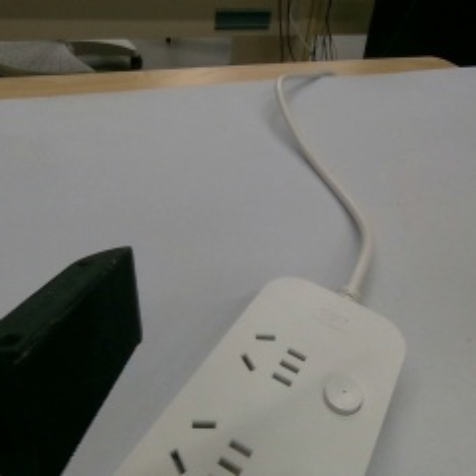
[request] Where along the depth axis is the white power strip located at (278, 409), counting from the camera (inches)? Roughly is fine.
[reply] 6
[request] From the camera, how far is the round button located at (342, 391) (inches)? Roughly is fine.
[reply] 6
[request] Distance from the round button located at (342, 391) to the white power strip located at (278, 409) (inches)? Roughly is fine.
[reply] 1
